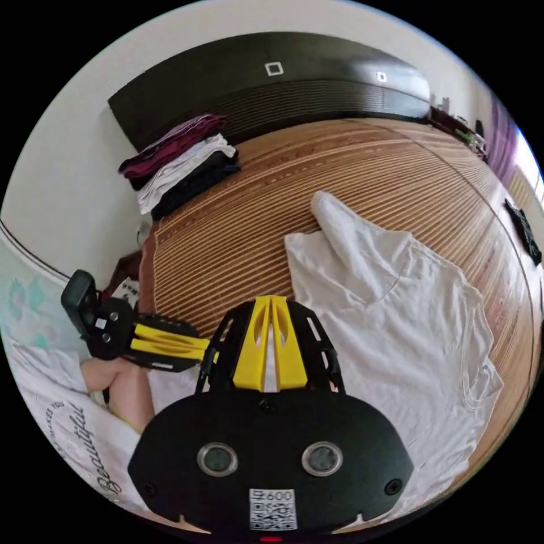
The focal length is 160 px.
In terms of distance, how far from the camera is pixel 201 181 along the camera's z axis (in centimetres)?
54.0

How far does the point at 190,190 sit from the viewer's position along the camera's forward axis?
21.25 inches

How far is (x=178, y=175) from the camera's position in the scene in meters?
0.47

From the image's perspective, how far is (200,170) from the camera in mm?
512

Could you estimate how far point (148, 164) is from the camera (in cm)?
38.8

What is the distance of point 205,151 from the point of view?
468mm

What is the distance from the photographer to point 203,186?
55.1 cm

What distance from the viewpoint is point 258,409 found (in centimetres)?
4.3
